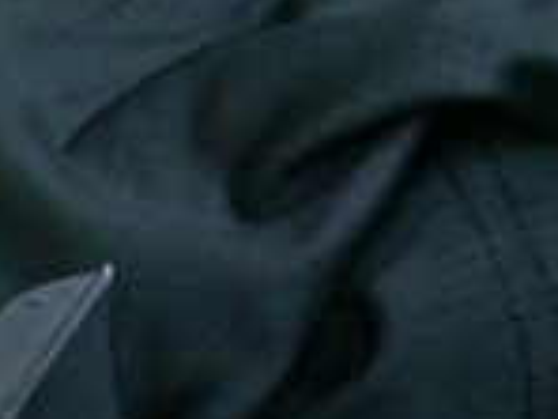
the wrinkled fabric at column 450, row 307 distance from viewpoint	10.4 cm
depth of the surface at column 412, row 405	9.8 cm
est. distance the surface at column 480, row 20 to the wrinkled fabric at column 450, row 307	5.2 cm
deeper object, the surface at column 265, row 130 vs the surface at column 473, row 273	the surface at column 265, row 130
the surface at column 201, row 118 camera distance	14.6 cm
